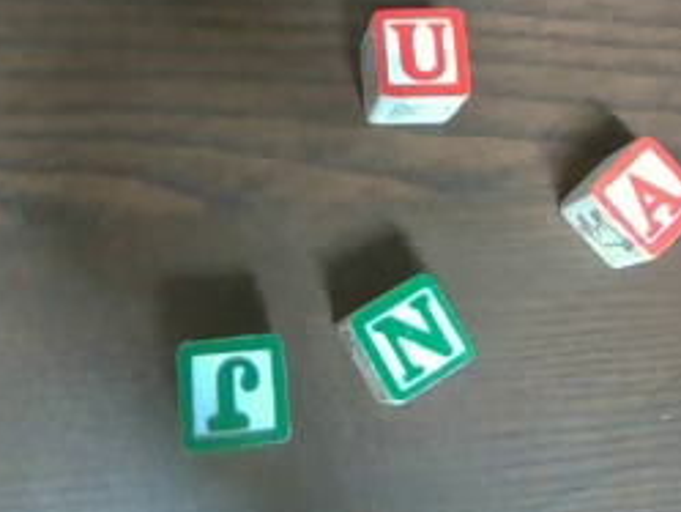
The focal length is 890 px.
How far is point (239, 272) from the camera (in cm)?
29.1
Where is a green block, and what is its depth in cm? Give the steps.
Location: (231, 368)
Edges: (229, 337), (239, 448)
Apparent size = √((239 − 229)² + (448 − 337)²) = 111 px
Physical size ≈ 3.1 cm
Depth = focal length × physical size / apparent size = 890 × 3.1 / 111 = 24.9 cm
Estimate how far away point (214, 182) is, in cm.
29.8
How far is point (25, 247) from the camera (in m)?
0.284
